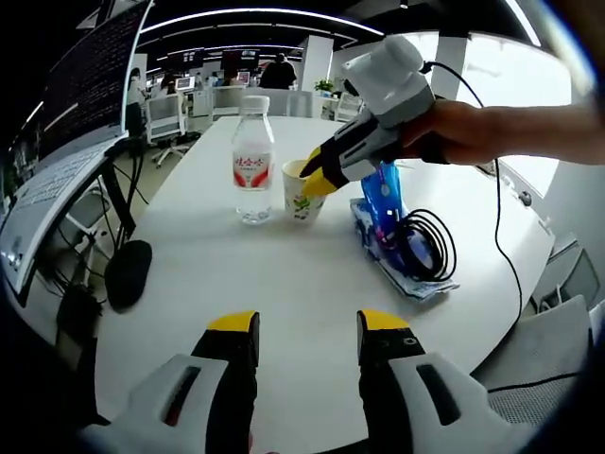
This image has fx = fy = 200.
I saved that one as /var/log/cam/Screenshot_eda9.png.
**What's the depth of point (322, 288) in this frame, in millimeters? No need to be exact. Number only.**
221

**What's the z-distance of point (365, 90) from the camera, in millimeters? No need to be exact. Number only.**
135

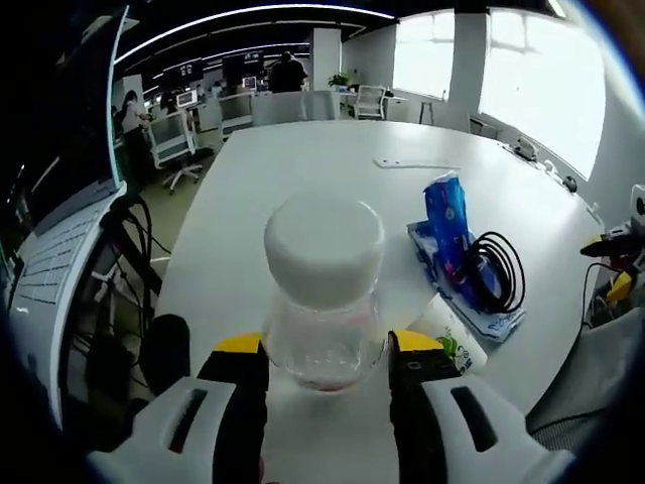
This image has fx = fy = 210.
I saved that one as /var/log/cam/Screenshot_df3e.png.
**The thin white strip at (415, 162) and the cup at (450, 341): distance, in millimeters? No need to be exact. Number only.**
527

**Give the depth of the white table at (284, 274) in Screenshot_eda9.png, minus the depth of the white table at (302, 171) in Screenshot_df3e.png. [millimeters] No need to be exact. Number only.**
-243

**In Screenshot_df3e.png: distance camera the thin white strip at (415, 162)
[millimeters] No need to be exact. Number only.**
543

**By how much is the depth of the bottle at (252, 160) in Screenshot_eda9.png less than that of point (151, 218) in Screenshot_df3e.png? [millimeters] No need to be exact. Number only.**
1407

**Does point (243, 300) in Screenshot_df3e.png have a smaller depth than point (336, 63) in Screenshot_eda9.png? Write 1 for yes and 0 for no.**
1

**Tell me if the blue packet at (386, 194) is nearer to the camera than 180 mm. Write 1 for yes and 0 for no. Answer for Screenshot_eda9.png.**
0

